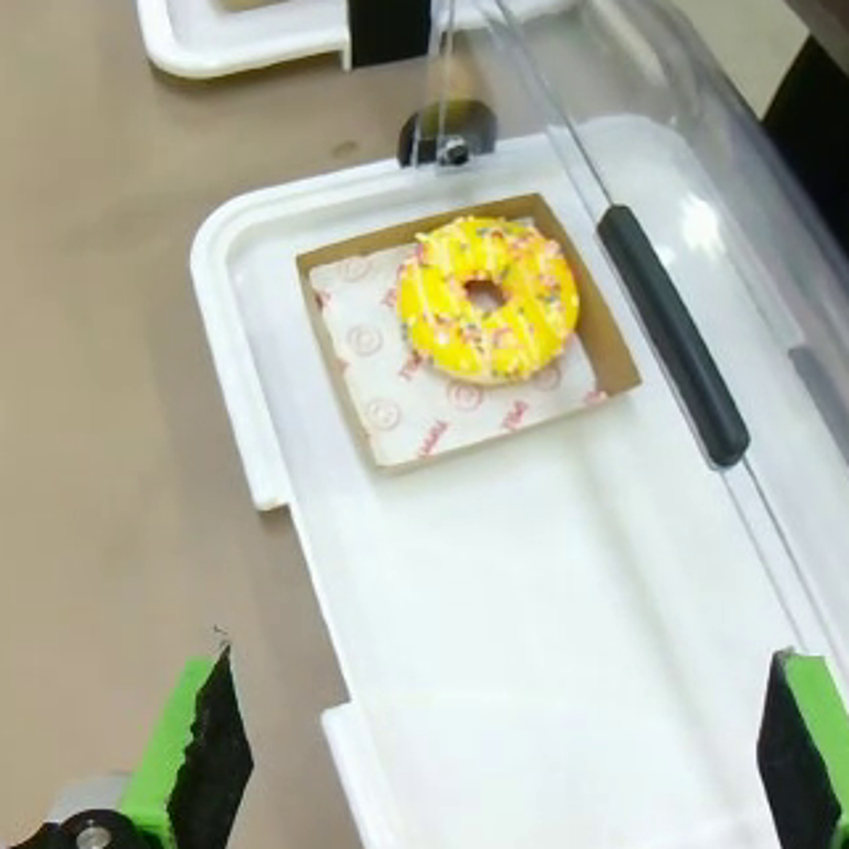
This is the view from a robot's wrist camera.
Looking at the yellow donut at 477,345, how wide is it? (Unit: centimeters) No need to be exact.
Around 9 centimeters, I'd say.
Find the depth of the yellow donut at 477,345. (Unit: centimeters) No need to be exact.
Approximately 48 centimeters.
